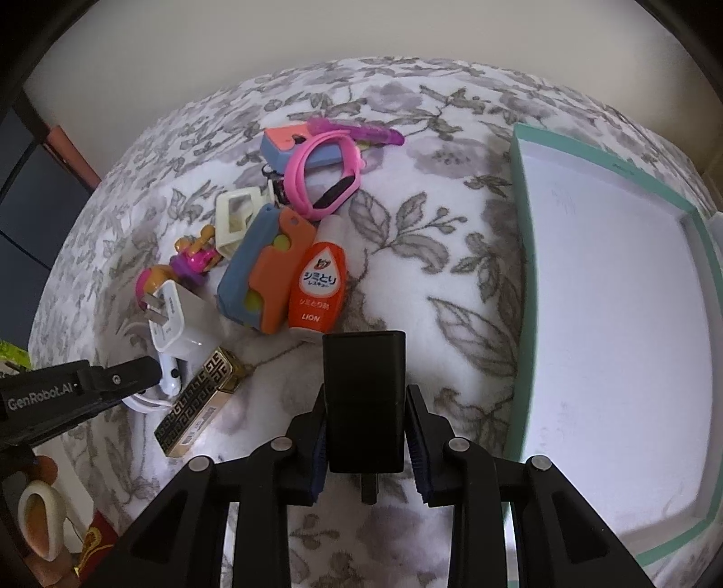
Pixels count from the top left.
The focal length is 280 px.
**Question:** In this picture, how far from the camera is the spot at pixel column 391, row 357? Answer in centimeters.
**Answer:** It's about 9.5 cm away.

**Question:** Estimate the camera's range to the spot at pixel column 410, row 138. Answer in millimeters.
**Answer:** The spot at pixel column 410, row 138 sits about 201 mm away.

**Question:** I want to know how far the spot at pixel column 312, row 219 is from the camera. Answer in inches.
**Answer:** The spot at pixel column 312, row 219 sits about 6.6 in away.

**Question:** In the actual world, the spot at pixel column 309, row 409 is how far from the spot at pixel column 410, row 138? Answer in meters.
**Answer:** Somewhere around 0.223 m.

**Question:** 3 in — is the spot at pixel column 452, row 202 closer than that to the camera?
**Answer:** no

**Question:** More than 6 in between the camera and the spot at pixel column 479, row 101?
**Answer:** yes

